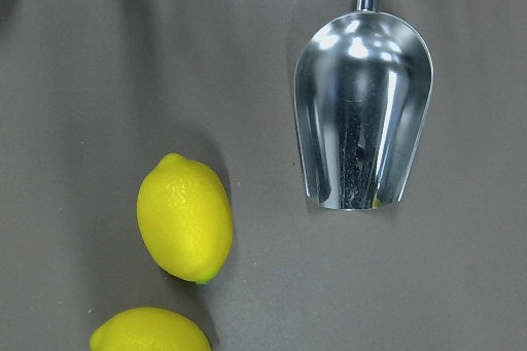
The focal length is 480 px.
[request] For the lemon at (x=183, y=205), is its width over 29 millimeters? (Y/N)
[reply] Y
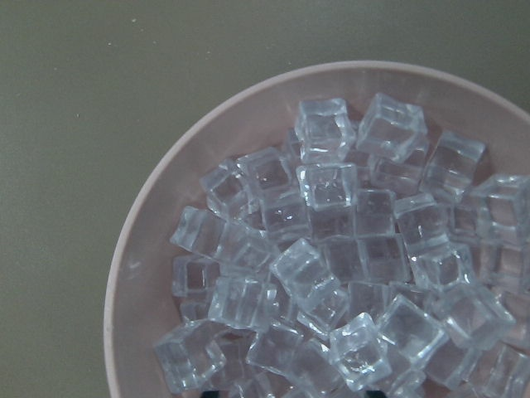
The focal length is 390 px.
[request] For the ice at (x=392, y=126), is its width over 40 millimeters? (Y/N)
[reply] N
